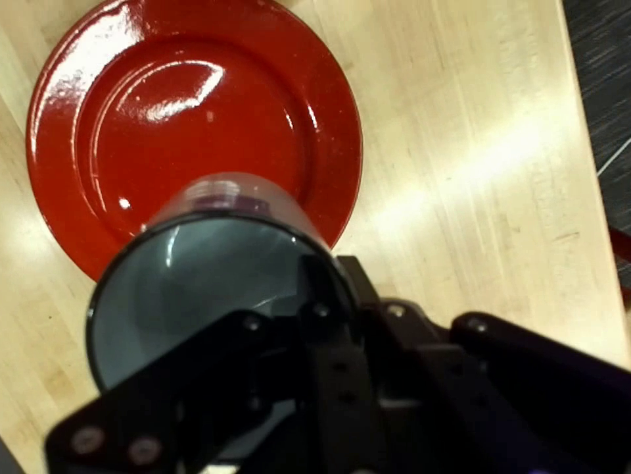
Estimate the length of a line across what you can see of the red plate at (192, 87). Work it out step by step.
Real size ≈ 25.1 cm
Edges: (27, 151), (354, 103)
Size in the image = √((354 - 27)² + (151 - 103)²) = 331 px
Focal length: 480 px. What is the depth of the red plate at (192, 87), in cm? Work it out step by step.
Depth = focal length · real size / size in the image = 480 · 25.1 / 331 = 36.4 cm
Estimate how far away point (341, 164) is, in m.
0.376
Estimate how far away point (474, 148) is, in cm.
39.1
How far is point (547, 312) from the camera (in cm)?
43.7
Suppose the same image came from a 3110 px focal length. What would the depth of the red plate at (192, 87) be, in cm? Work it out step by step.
Depth = focal length · real size / size in the image = 3110 · 25.1 / 331 = 235.8 cm
